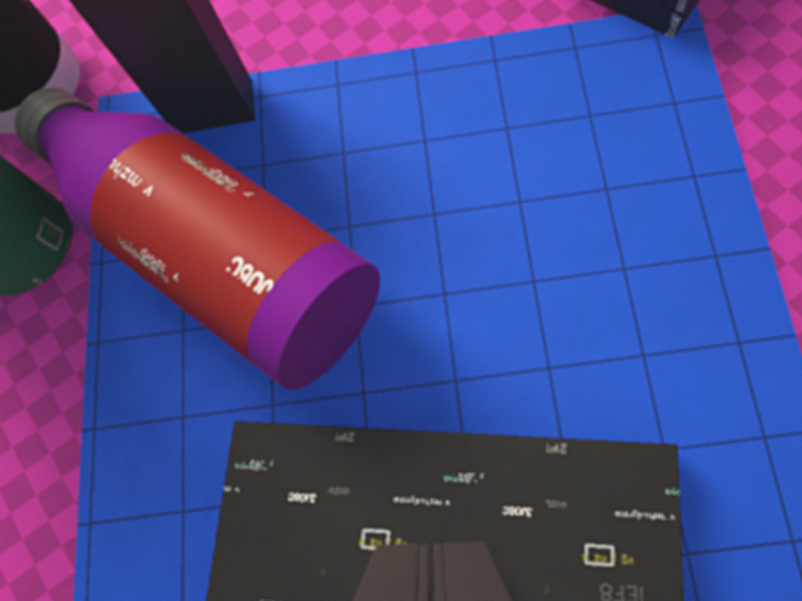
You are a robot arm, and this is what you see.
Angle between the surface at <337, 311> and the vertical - 0°
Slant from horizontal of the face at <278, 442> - 0°
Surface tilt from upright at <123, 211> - 62°
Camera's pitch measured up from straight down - 22°
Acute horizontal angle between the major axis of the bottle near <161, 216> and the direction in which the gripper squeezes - 38°
